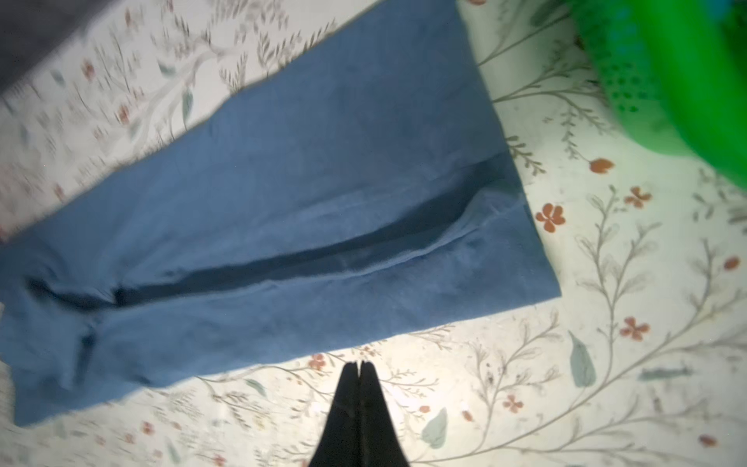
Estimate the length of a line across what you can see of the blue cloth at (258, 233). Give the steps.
Real size ≈ 22.8 cm
Edge pixels: (227, 102), (288, 359)
Apparent size = √((288 − 227)² + (359 − 102)²) = 264 px
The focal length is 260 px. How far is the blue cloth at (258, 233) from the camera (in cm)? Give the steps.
Depth = focal length × real size ÷ apparent size = 260 × 22.8 ÷ 264 = 22.5 cm
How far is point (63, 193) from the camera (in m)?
0.327
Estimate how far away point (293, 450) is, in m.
0.243
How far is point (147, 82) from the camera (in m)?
0.274
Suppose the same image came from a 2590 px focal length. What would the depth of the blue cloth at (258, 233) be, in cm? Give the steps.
Depth = focal length × real size ÷ apparent size = 2590 × 22.8 ÷ 264 = 223.7 cm
